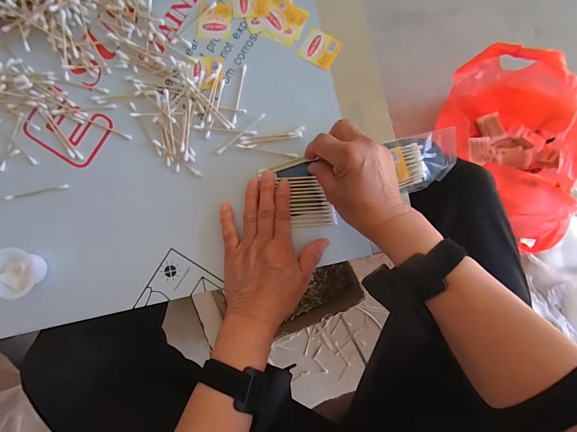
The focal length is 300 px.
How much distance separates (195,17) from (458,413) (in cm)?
49.9

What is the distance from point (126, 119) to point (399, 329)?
15.05 inches

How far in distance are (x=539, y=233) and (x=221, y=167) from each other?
25.55 inches

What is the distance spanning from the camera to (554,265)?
2.379 ft

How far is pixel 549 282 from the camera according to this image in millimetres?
563

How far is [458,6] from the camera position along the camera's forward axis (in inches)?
32.42

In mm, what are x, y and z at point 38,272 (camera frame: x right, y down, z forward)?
(-280, 63, 338)

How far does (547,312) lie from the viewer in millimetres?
522

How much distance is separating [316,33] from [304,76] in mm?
54

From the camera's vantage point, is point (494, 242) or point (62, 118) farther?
point (62, 118)

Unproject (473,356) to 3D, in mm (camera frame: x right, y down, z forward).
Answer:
(142, 108, 233)

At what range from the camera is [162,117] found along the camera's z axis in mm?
351

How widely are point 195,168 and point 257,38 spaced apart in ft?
0.570

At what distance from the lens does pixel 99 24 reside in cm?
36.3

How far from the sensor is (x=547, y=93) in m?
0.703

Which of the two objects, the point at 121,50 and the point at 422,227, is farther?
the point at 121,50

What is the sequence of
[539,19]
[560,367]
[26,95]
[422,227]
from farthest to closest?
[539,19], [26,95], [422,227], [560,367]

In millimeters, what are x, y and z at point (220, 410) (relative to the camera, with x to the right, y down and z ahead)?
(-59, 168, 261)

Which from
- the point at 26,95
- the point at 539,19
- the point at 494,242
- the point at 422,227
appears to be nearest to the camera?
the point at 422,227

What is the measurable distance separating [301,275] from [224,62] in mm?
268

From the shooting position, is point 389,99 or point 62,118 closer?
point 62,118

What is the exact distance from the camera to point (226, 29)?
363 millimetres

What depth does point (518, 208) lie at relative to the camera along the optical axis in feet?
2.179
